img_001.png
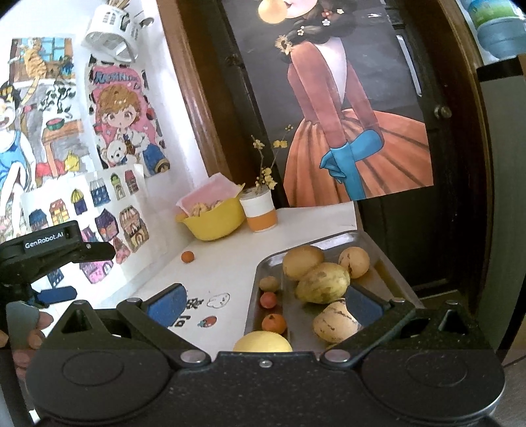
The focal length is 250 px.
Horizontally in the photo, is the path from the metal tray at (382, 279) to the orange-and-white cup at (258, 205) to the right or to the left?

Left

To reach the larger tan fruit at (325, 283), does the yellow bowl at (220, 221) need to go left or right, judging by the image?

Right

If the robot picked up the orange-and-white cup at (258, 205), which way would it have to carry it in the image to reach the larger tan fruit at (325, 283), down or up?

Down

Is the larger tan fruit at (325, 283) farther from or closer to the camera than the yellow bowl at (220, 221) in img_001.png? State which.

Closer

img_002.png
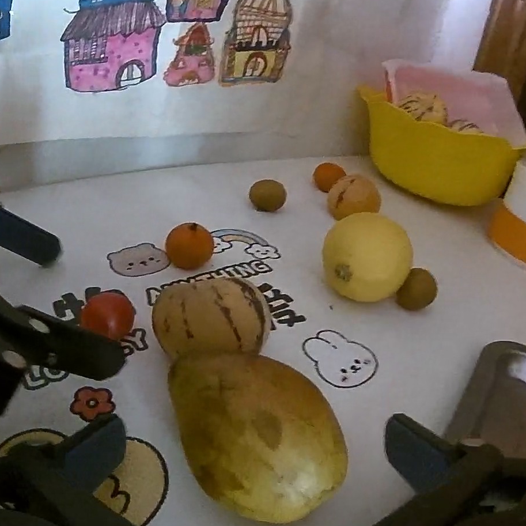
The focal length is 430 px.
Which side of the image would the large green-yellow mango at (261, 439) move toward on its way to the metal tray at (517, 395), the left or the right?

Right

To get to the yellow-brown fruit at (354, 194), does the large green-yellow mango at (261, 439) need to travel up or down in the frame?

Up

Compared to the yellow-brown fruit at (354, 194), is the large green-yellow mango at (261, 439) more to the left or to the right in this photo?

Left

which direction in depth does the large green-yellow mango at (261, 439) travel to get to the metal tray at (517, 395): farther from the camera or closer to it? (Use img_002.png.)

Farther

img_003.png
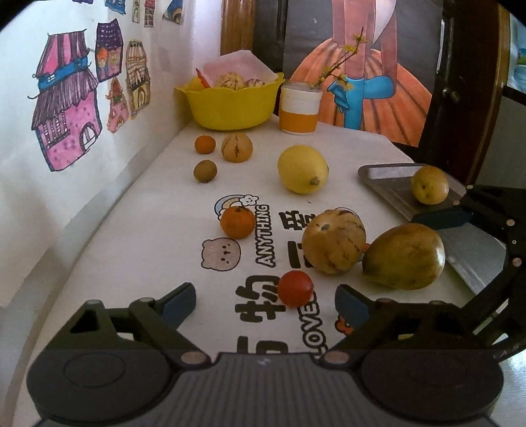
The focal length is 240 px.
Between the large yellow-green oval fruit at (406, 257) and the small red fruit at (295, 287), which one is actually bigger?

The large yellow-green oval fruit

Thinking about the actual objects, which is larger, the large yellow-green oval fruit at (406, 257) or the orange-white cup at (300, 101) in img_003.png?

The orange-white cup

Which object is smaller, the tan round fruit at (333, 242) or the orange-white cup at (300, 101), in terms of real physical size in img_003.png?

The tan round fruit

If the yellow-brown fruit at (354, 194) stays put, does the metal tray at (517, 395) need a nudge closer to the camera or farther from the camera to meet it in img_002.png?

Farther

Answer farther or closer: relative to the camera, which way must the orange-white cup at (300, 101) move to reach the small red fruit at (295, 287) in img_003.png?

Closer

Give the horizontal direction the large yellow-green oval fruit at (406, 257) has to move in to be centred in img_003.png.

Left

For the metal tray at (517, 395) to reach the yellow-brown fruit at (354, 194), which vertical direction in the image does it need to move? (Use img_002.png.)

Up

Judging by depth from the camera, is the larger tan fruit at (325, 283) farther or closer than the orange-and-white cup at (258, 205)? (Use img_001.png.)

Closer

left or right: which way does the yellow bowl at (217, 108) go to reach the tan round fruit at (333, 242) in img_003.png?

Right

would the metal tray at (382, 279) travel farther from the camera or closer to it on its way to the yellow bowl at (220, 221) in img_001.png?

Farther

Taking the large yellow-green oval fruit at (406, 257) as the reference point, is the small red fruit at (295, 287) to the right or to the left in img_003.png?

Left

